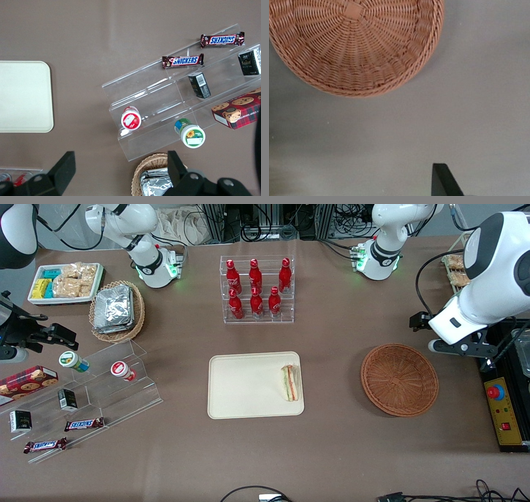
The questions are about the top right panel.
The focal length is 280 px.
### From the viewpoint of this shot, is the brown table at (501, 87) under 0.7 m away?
yes

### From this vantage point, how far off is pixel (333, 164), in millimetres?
643 mm

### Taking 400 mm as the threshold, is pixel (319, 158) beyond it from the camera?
yes

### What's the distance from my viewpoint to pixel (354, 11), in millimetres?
476 mm

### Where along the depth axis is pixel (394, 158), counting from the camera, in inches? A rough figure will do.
25 in

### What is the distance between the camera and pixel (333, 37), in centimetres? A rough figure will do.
50 cm

